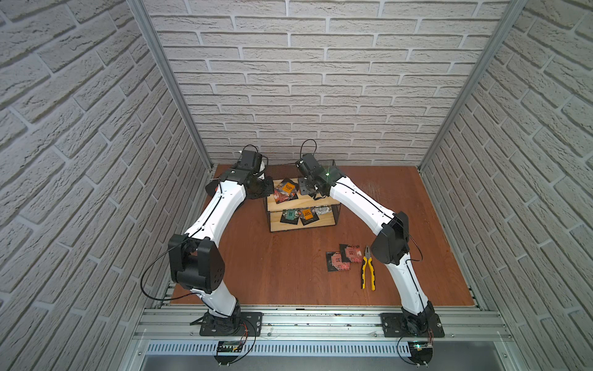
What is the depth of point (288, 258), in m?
0.908
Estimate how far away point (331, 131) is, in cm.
110.3
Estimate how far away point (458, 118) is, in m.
0.990
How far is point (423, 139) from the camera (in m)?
1.133
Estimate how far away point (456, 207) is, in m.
0.998
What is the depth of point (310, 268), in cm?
88.1
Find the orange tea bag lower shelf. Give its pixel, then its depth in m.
(307, 215), 1.003 m
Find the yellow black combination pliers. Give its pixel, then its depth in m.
(366, 262), 0.881 m
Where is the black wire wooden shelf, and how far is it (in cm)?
(287, 209), 86.3 cm
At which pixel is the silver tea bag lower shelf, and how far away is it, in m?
(321, 210), 1.026 m
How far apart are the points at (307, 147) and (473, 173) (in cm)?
73.3
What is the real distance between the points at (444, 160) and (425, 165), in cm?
15.2
